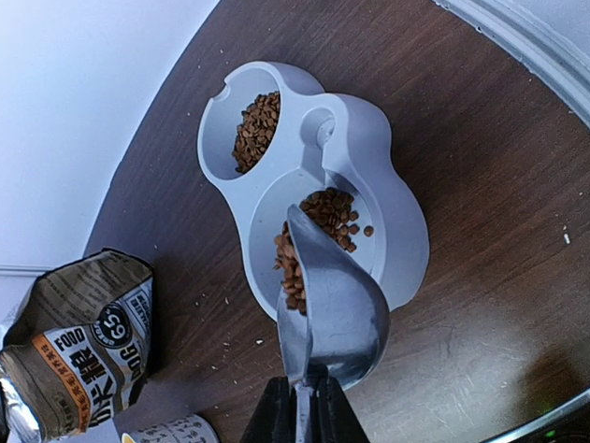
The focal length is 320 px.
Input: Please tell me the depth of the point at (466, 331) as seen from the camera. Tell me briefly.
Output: From where the picture was taken, the point at (466, 331) is about 20 cm away.
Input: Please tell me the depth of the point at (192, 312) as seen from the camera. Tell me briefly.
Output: From where the picture was taken, the point at (192, 312) is about 42 cm away.
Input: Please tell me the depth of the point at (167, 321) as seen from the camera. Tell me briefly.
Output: From where the picture was taken, the point at (167, 321) is about 46 cm away.
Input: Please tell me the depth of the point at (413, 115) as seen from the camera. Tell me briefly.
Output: From where the picture was taken, the point at (413, 115) is about 24 cm away.
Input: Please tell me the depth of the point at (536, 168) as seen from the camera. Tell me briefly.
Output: From where the picture was taken, the point at (536, 168) is about 18 cm away.
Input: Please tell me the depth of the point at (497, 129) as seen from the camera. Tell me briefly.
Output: From where the picture was taken, the point at (497, 129) is about 20 cm away.
